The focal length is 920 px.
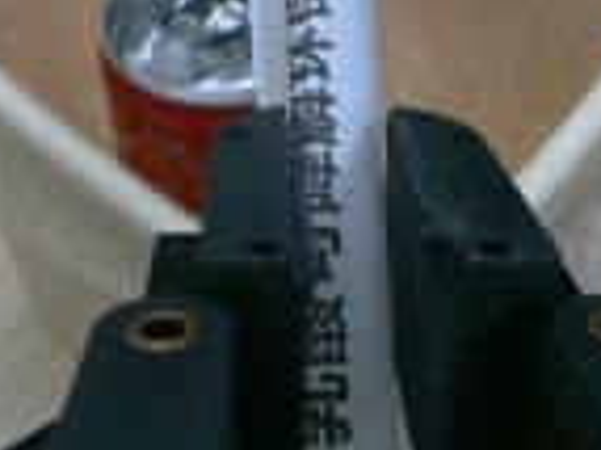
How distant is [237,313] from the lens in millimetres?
77

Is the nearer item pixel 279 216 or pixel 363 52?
pixel 279 216

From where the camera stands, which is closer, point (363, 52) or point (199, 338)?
point (199, 338)

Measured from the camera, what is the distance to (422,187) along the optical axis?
3.50 inches

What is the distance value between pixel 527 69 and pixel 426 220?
8.60 inches

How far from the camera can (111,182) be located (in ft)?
0.59

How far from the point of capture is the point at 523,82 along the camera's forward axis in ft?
0.96

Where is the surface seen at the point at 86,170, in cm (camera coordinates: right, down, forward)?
(-4.3, -1.1, 18.1)

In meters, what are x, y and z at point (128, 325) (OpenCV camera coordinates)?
(-0.014, 0.008, 0.072)

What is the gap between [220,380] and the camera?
66mm

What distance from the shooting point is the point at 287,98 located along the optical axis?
0.350 ft

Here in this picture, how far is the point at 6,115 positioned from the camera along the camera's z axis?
189mm

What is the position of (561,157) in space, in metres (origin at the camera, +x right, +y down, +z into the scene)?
(0.053, -0.014, 0.187)

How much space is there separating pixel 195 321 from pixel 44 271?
205 millimetres

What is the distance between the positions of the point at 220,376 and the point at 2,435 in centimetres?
25.8

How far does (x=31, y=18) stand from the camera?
0.25 metres

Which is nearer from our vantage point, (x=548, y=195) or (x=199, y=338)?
(x=199, y=338)

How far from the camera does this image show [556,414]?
71 millimetres

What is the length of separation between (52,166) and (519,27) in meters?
0.16

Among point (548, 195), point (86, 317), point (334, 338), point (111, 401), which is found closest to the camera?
point (111, 401)

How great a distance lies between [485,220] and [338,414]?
2.6 centimetres

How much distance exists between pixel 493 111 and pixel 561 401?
248 mm

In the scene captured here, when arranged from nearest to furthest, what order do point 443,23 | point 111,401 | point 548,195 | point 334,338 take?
point 111,401 < point 334,338 < point 548,195 < point 443,23
